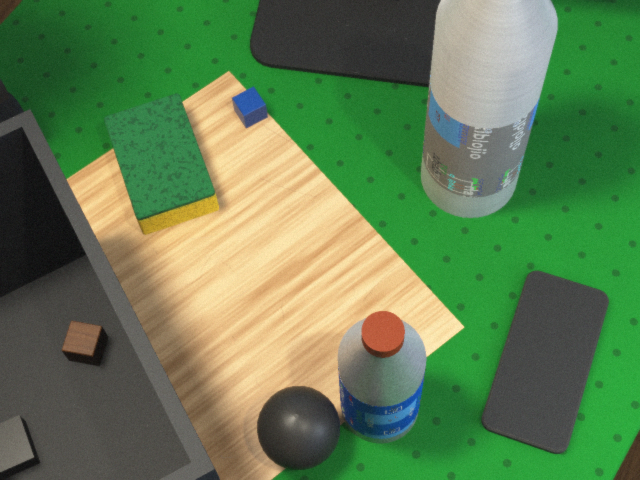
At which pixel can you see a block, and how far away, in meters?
(85, 343), 0.910 meters

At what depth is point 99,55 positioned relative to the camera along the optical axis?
3.517 feet

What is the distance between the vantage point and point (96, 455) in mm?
897

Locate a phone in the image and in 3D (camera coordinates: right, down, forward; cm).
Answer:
(545, 362), at (18.9, 10.3, 91.2)

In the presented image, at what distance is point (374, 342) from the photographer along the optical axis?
0.747 m

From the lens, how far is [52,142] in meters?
1.031

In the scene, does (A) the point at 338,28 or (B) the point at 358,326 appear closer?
(B) the point at 358,326

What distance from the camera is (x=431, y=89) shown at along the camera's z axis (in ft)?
2.812

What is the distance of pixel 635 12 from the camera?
107.1cm

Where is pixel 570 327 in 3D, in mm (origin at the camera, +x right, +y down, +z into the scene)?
(213, 74, 924)

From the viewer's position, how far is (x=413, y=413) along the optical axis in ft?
2.822

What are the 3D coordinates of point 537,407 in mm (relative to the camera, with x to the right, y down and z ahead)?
(179, 138, 896)

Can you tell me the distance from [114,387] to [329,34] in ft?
1.307

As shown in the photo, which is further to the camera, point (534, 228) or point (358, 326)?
point (534, 228)

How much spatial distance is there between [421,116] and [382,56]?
2.84 inches

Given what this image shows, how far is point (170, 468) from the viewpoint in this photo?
890 mm

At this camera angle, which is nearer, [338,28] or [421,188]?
[421,188]

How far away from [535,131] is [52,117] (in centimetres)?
45.9

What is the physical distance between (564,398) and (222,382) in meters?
0.286
